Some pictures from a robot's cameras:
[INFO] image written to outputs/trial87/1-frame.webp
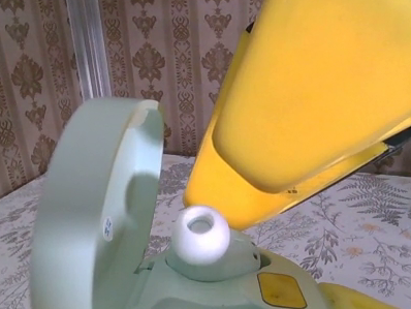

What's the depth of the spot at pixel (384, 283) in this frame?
39.0 centimeters
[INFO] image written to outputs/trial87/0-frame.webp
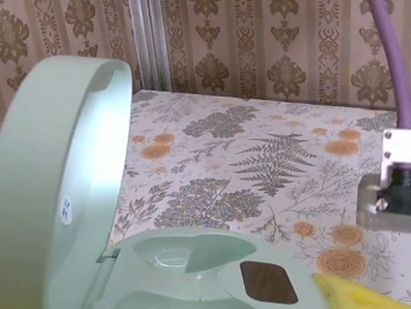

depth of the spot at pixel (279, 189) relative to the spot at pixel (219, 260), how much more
42.0 centimeters
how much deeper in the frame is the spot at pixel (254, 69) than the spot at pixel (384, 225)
58.3 centimeters
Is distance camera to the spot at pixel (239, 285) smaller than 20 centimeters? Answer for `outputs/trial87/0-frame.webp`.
Yep
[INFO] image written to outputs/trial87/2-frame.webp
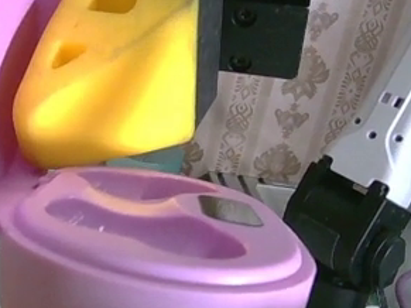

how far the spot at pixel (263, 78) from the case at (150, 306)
68.3 centimeters
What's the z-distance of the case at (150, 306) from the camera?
6.9 centimeters
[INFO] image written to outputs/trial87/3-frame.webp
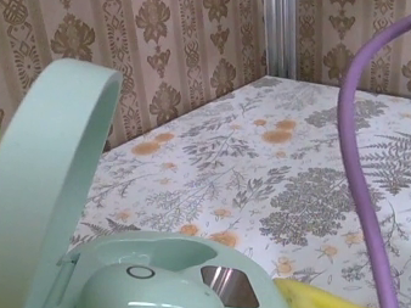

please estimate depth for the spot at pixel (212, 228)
48.5 centimeters
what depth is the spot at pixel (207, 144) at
66.2 centimeters
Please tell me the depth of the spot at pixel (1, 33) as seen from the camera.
53.4 centimeters
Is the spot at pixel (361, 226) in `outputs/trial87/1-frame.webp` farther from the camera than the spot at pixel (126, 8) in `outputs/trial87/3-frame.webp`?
Nope
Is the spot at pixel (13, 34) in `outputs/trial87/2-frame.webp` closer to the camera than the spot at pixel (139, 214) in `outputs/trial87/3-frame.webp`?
Yep
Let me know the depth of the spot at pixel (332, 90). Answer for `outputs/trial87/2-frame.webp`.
75.8 centimeters
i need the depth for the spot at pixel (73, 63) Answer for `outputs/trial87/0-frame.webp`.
6.2 centimeters
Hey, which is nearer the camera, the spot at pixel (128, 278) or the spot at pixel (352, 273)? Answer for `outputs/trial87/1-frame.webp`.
The spot at pixel (128, 278)
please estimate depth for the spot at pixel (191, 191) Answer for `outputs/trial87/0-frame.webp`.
52.7 centimeters
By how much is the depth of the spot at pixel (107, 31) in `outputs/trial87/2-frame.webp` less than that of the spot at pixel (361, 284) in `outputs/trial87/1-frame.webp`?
30.0 centimeters
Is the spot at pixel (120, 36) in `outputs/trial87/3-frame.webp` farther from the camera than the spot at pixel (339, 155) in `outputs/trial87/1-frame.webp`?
Yep
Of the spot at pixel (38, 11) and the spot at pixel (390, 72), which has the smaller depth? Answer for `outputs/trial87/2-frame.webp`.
The spot at pixel (38, 11)
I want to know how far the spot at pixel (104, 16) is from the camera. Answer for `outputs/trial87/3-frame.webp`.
63.4 centimeters
